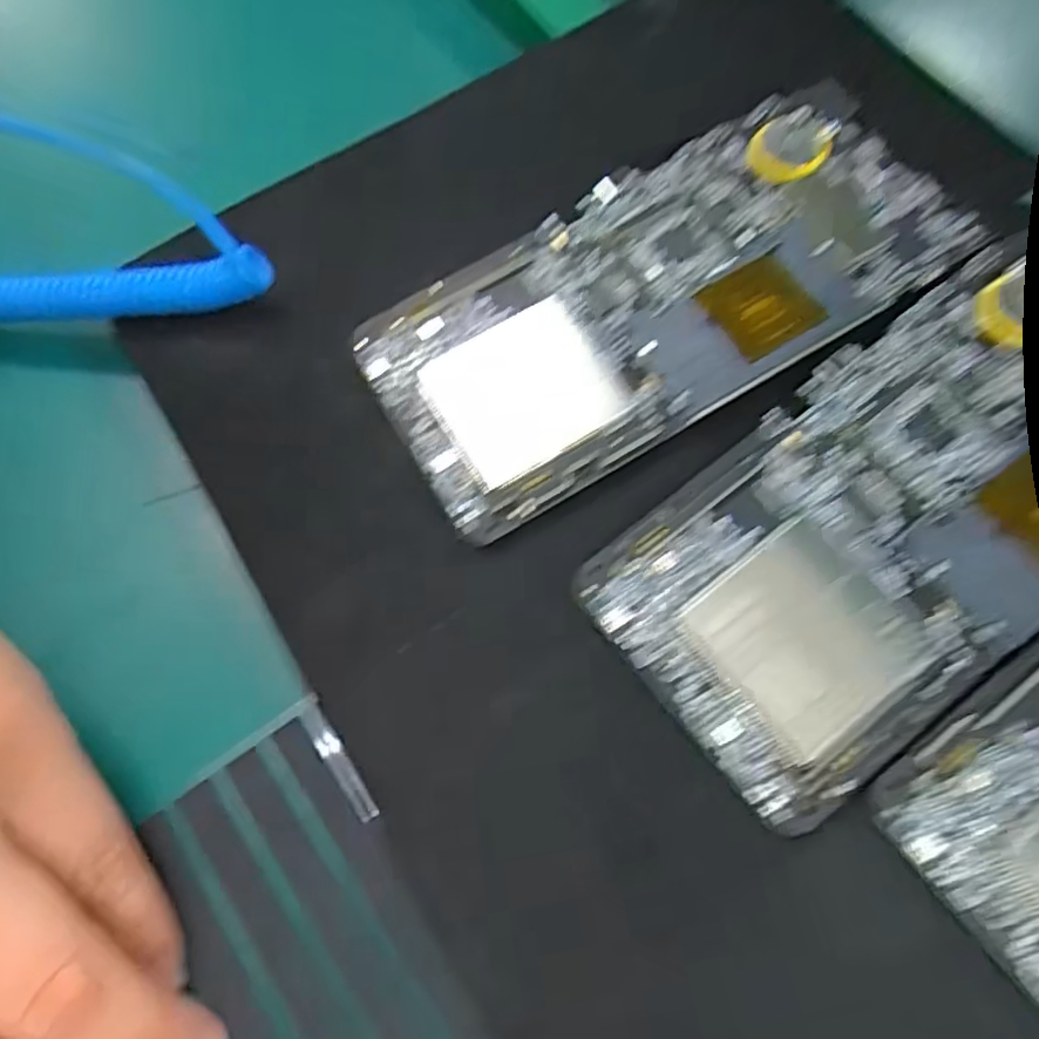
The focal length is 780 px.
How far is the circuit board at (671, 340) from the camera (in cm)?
20.3
